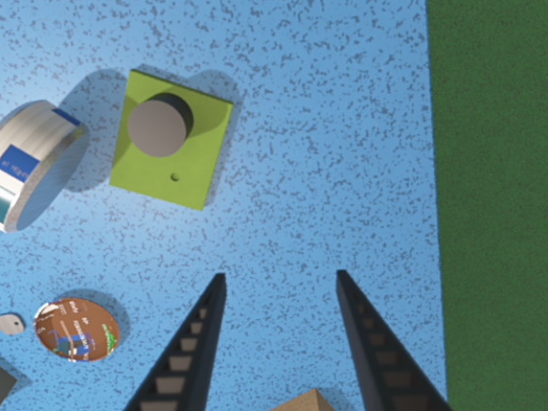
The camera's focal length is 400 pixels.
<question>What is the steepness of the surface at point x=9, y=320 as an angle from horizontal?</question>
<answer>Around 1°.</answer>
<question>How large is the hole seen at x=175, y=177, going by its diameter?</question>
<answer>Around 7 mm.</answer>
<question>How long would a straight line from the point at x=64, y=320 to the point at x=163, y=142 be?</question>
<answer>Around 216 mm.</answer>
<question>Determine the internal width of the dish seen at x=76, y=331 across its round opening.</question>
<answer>Around 70 mm.</answer>
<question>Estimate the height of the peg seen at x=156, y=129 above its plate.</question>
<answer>Around 34 mm.</answer>
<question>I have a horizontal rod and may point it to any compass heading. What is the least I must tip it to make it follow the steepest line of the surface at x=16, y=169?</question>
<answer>Around 24°.</answer>
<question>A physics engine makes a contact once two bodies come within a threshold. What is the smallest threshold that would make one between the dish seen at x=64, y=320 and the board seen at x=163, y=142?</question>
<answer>Around 110 mm.</answer>
